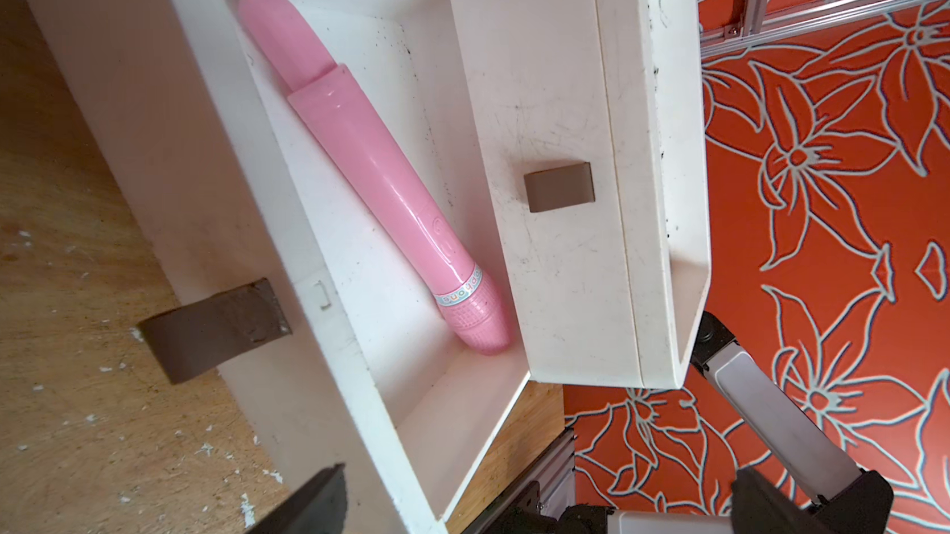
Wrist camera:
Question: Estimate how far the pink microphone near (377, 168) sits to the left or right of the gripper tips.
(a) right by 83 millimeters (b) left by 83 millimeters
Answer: (b)

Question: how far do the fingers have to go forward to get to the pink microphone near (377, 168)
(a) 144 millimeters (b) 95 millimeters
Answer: (a)

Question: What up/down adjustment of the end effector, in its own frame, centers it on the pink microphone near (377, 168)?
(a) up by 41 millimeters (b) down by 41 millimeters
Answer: (a)

